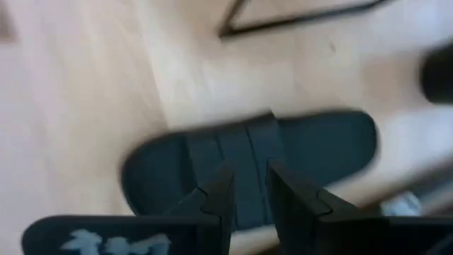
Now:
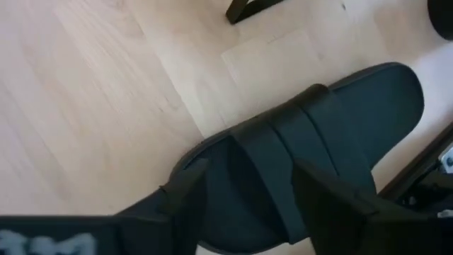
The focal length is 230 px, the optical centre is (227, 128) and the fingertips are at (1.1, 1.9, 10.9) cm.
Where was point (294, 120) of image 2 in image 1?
[236, 137]
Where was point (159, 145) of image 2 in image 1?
[130, 127]
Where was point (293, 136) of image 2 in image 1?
[230, 150]
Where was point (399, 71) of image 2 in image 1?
[362, 120]
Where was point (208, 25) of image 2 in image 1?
[198, 35]
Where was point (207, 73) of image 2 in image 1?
[187, 76]
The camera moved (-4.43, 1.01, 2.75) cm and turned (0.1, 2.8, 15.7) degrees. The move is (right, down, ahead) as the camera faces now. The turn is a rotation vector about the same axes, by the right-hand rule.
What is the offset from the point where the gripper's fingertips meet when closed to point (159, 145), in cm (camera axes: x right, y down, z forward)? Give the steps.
In image 1: (130, 127)
Lens distortion: small
Without the rotation = (130, 127) rotated by (-0.1, -2.8, -15.7) degrees = (120, 156)
Disparity in x = 120 - 159 = -39 px
Pixels from centre = 120 - 227 = -107 px
Depth = (focal length × move right - pixels from centre × move ahead) / disparity = (230 × (-4.43) - (-107) × 2.75) / (-39) = (-1018.9 - (-294.25)) / (-39) = -724.65 / (-39) = 18.6 cm
Right of the camera = (x - centre x) × depth / focal length = (159 - 227) × 18.6 / 230 = -5.5 cm
Down from the camera = (y - centre y) × depth / focal length = (145 - 128) × 18.6 / 230 = 1.4 cm
Offset = (right, down, depth) - fingertips = (-5.5, 1.4, 18.6) - (1.1, 1.9, 10.9) = (-6.6, -0.5, 7.7) cm
Between the fingers? no
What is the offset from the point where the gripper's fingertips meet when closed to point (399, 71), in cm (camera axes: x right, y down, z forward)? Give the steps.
In image 1: (362, 120)
Lens distortion: small
Without the rotation = (362, 120) rotated by (-0.1, -2.8, -15.7) degrees = (341, 87)
Disparity in x = 341 - 399 = -58 px
Pixels from centre = 341 - 227 = 114 px
Depth = (focal length × move right - pixels from centre × move ahead) / disparity = (230 × (-4.43) - 114 × 2.75) / (-58) = (-1018.9 - 313.5) / (-58) = -1332.4 / (-58) = 23.0 cm
Right of the camera ≈ 17.5 cm
Down from the camera ≈ -5.7 cm
Offset = (right, down, depth) - fingertips = (17.5, -5.7, 23.0) - (1.1, 1.9, 10.9) = (16.4, -7.6, 12.1) cm
Between the fingers? no
